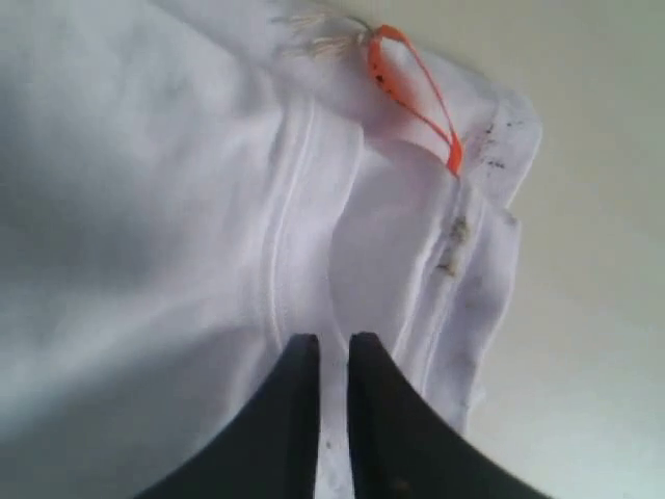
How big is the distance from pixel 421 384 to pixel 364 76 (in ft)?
0.375

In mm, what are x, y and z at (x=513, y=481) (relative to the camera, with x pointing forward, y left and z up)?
(64, -23, -31)

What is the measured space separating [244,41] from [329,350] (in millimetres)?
107

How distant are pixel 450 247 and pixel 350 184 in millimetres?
46

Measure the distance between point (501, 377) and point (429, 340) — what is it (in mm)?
38

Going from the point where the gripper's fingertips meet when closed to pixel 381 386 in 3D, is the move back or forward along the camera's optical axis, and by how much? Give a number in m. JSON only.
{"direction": "back", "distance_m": 0.029}

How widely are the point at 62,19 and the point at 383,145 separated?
106mm

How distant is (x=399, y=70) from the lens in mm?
185

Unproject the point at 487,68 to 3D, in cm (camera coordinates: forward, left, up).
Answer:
(20.0, -6.1, 6.2)

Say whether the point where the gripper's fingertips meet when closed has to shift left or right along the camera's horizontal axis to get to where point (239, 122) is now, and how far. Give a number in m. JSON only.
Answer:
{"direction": "left", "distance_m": 0.030}

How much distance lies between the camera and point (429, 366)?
19.2cm

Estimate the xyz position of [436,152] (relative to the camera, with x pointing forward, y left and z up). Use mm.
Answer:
(192, -40, 29)

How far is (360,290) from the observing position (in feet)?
0.593

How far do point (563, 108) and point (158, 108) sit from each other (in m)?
0.160

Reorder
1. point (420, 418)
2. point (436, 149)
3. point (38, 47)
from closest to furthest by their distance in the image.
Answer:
point (420, 418), point (38, 47), point (436, 149)

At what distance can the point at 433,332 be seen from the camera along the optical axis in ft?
0.629

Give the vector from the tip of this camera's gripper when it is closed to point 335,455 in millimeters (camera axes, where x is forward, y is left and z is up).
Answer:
(59, 0, -45)

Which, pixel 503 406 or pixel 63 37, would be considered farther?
pixel 503 406

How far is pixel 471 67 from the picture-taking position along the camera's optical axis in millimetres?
197

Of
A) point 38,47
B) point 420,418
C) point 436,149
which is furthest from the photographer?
point 436,149

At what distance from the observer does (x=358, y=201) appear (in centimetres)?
18.3

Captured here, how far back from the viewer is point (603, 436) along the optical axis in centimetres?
22.4

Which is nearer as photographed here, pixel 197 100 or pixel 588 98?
pixel 197 100

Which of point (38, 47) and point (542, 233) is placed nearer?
point (38, 47)

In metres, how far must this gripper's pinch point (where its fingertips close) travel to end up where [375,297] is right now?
0.064

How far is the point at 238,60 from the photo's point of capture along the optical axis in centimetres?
16.2

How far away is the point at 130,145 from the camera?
147 millimetres
